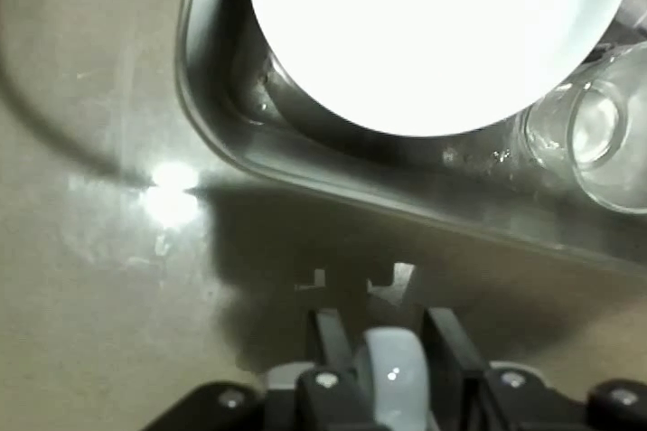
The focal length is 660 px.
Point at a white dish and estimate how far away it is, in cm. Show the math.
Position in the image: (427, 49)
Edges: (273, 51), (589, 51)
Apparent size = 589 − 273 = 316 px
Real size ≈ 13.4 cm
Depth = focal length × real size ÷ apparent size = 660 × 13.4 ÷ 316 = 28.0 cm
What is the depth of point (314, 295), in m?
0.208
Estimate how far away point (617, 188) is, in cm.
33.0
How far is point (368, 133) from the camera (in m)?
0.352
